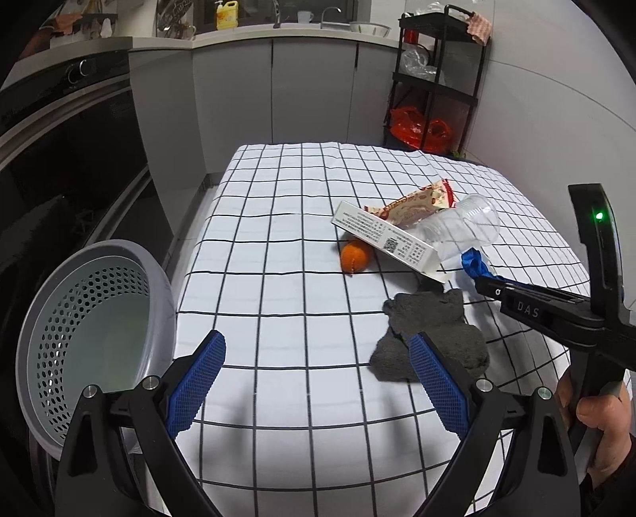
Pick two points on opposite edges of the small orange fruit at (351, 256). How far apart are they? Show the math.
True size ≈ 3.2 cm
Opposite edges: (340, 256), (372, 256)
Size in pixels = 372 - 340 = 32 px
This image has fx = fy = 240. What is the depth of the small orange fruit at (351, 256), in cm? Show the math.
Depth = focal length * true size / size in pixels = 240 * 3.2 / 32 = 24.0 cm
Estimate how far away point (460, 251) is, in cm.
23.5
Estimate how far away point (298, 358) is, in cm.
17.9
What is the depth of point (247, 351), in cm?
17.9
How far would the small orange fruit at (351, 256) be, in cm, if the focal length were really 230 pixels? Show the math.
Depth = focal length * true size / size in pixels = 230 * 3.2 / 32 = 23.0 cm
